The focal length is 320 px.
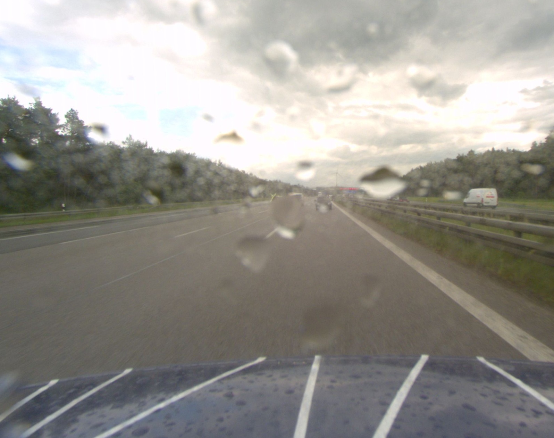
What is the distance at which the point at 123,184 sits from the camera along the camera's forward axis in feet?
169

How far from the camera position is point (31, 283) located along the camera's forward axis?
289 inches

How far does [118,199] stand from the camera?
56175 millimetres

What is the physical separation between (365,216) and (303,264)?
13.7 metres

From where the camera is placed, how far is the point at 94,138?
51.0m

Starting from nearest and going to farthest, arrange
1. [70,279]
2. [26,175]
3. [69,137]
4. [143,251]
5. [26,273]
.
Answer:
[70,279]
[26,273]
[143,251]
[26,175]
[69,137]

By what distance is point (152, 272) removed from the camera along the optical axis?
25.2ft

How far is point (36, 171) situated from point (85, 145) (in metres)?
14.4

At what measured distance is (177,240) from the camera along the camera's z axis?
1304cm

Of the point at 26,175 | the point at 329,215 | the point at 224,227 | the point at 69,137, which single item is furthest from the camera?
the point at 69,137

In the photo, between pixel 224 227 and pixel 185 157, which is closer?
pixel 224 227

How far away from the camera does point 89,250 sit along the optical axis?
451 inches

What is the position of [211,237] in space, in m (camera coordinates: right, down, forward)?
(-2.55, 0.71, 13.57)

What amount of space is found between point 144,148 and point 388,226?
6563 centimetres

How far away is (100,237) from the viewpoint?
15249mm

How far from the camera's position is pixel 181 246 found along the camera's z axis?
11.4 meters

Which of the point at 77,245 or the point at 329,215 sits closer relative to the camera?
the point at 77,245

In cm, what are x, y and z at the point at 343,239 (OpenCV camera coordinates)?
(246, 73, 1128)

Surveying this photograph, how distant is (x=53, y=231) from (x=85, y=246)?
8.36m

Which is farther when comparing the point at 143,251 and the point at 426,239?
the point at 143,251

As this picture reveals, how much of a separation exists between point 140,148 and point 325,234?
207ft

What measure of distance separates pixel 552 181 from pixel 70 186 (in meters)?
90.3

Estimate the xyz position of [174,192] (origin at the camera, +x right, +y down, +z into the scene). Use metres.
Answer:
(-22.43, -6.21, 74.79)
